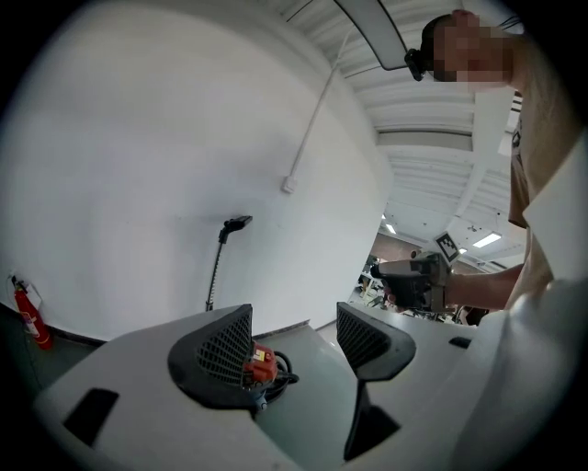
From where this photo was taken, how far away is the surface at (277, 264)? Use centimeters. About 100.0 centimeters.
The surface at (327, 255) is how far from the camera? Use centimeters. Approximately 137.3 centimeters.
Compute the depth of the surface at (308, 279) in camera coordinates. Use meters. It's about 1.285 meters away.
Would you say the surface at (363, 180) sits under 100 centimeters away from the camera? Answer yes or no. no
